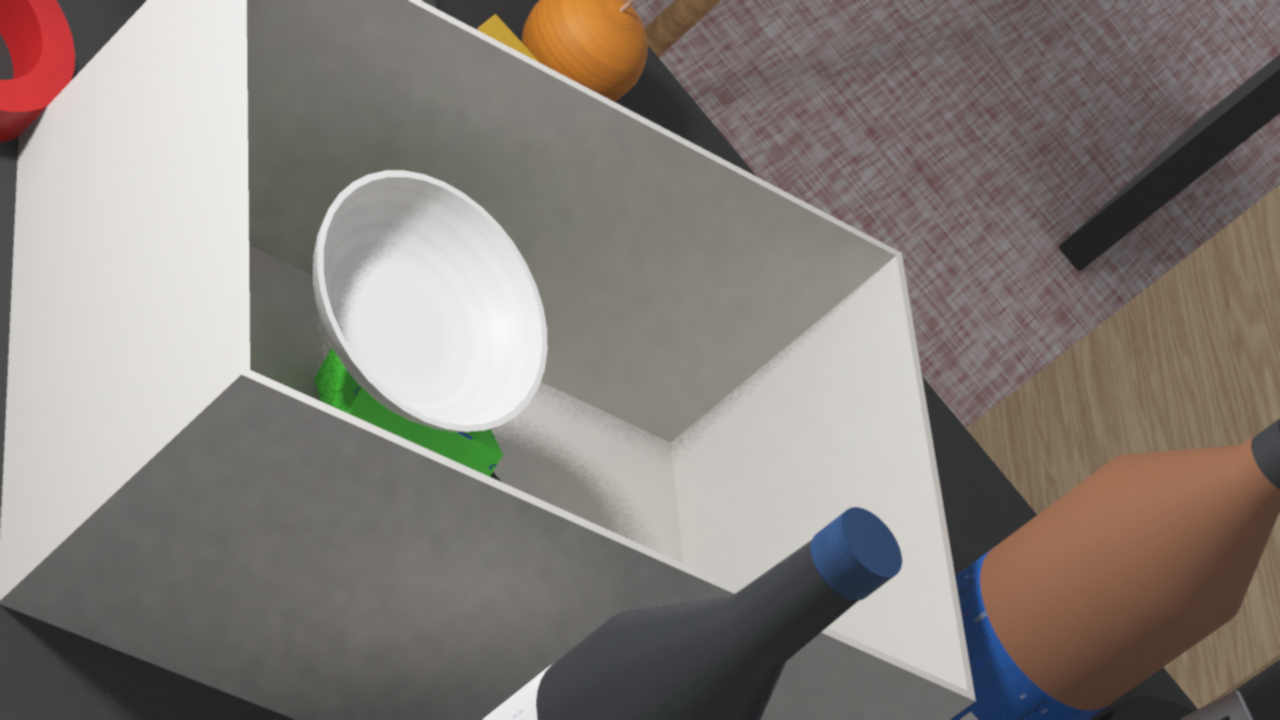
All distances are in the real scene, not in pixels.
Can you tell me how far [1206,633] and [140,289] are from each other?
19.52 inches

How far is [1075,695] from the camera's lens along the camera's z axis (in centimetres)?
165.2

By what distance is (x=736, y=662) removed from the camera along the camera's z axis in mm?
1382

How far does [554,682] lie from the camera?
55.93 inches

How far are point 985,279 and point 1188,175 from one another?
23.6 cm

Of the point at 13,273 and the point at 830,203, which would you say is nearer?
the point at 13,273

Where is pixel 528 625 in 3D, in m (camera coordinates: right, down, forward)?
(-0.046, 0.109, 1.519)

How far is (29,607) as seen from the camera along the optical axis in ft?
4.872

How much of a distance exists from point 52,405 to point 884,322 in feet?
1.380

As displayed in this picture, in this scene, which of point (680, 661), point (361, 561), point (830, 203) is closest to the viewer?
point (680, 661)

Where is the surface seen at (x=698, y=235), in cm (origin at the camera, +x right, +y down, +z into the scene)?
(2.7, -5.8, 172.8)

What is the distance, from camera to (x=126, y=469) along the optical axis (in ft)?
4.704

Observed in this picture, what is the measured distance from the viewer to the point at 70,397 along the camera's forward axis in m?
1.501

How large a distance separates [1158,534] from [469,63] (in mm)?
365

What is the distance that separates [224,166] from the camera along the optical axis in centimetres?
146.8

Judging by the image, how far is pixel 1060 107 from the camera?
13.137 ft

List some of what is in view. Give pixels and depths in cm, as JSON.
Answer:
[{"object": "bowl", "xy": [429, 303], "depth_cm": 164.4}]

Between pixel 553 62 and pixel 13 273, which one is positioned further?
pixel 553 62
